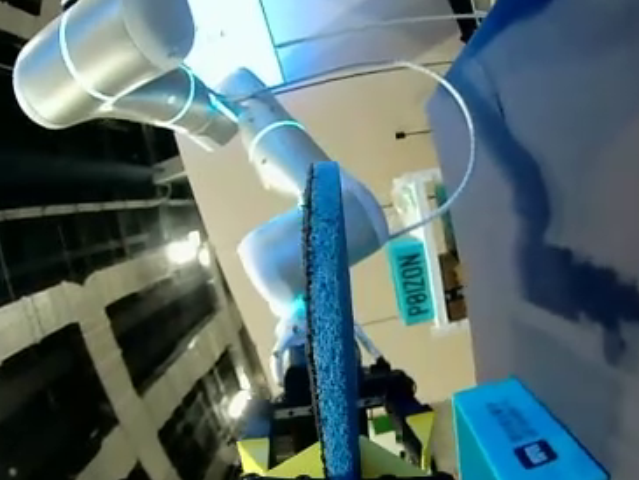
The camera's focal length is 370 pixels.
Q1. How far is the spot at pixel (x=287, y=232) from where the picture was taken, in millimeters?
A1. About 426 mm.

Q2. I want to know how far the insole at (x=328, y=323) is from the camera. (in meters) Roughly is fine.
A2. About 0.07 m.

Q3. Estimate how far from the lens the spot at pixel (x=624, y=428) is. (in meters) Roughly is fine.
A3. About 0.27 m.

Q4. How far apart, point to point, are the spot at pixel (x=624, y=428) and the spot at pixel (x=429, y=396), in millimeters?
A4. About 2522 mm.

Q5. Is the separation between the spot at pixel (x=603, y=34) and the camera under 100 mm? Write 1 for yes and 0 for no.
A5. 0

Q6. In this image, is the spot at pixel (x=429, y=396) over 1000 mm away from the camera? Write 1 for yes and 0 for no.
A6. 1

